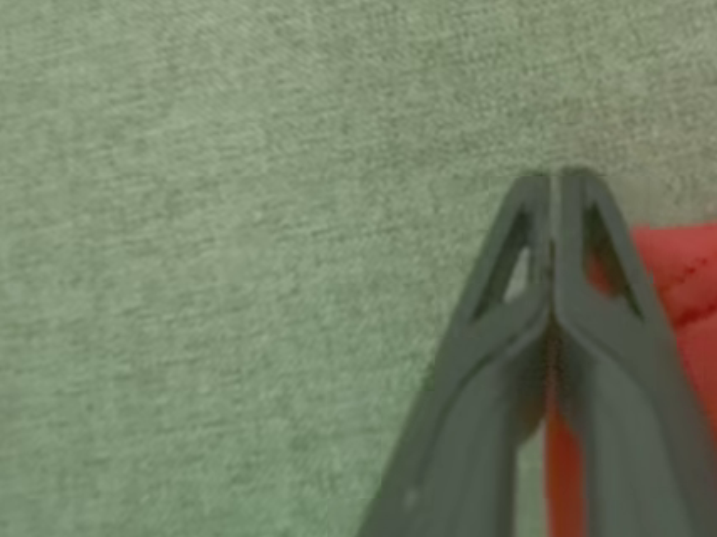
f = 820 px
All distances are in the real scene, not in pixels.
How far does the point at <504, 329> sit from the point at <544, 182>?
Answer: 2.5 cm
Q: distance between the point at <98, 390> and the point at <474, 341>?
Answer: 6.4 cm
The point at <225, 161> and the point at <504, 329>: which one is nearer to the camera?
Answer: The point at <504, 329>
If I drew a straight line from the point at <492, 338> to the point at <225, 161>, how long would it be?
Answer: 5.6 cm
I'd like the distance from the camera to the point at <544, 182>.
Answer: 9.7 cm
